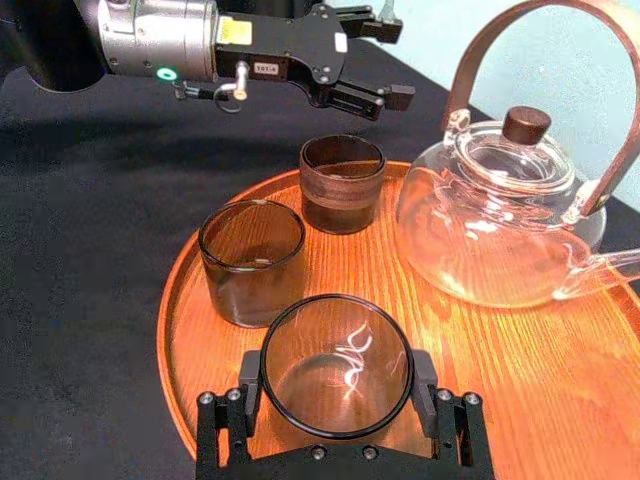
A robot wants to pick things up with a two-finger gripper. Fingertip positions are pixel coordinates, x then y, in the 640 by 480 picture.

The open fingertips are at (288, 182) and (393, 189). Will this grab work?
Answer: Yes

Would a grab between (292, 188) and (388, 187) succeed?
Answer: Yes

